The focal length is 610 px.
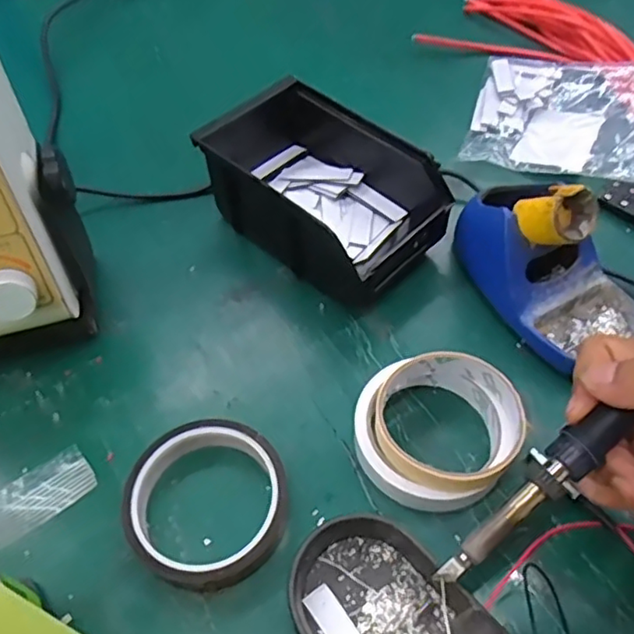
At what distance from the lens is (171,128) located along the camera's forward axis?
1.900ft

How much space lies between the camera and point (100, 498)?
36.8cm

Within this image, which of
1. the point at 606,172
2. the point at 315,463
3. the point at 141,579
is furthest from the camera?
the point at 606,172

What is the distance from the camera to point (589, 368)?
28.7 centimetres

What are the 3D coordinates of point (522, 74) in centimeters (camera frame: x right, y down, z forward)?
(19.1, -22.5, 56.7)

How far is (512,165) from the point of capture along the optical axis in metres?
0.512

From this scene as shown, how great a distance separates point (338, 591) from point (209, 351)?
18.0cm

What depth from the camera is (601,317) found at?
0.415 metres

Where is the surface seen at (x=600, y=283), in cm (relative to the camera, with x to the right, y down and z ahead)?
(19.9, -2.4, 42.8)

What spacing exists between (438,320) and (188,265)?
7.59 inches

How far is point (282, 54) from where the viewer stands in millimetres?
632

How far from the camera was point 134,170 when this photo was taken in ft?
1.754

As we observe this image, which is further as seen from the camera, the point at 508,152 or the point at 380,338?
the point at 508,152

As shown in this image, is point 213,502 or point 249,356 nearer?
point 213,502

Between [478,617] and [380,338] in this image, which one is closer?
[478,617]

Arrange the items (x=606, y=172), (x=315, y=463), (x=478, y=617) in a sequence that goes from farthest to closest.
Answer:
(x=606, y=172), (x=315, y=463), (x=478, y=617)

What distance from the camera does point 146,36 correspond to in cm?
65.9

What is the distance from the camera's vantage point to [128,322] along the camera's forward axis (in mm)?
437

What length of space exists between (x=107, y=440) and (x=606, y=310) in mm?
347

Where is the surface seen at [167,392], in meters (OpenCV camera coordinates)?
(-0.099, 0.050, 0.406)

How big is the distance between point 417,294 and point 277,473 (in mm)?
178

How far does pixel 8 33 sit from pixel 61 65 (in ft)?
0.267

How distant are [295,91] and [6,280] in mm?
261
